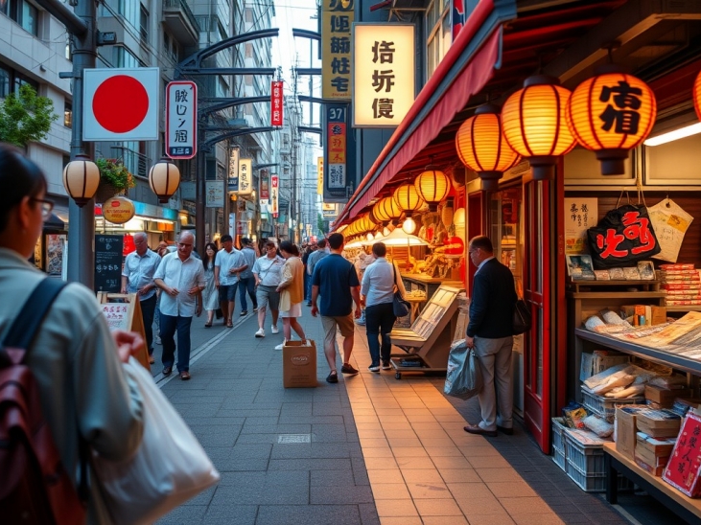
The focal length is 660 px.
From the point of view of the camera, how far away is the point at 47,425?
1.67 metres

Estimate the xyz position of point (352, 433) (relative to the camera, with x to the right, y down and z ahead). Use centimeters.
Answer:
(2, 174, 675)

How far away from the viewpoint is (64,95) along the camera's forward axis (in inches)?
1166

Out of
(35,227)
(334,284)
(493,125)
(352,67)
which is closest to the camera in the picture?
(35,227)

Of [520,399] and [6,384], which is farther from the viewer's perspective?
[520,399]

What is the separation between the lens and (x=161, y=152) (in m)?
35.5

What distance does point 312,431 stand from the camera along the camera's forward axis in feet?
22.3

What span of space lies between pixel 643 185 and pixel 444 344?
4.20 metres

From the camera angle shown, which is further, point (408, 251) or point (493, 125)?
point (408, 251)

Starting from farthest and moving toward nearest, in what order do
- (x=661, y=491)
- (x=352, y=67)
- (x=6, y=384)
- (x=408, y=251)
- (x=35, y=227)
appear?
(x=408, y=251) > (x=352, y=67) > (x=661, y=491) > (x=35, y=227) > (x=6, y=384)

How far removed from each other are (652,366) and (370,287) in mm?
4618

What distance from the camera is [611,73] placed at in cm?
388

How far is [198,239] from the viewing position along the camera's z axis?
21.2 metres

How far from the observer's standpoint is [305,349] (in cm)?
878

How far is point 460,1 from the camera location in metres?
10.1

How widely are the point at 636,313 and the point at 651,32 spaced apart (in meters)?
2.84

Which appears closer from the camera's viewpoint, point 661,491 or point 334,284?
point 661,491

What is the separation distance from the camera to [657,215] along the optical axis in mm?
6432

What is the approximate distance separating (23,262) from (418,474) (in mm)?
4379

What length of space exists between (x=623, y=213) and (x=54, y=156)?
89.9ft

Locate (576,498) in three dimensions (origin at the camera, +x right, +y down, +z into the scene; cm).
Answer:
(172, 180, 509)

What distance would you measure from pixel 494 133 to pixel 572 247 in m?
1.62

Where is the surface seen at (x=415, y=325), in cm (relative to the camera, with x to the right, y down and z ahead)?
(104, 100, 1061)
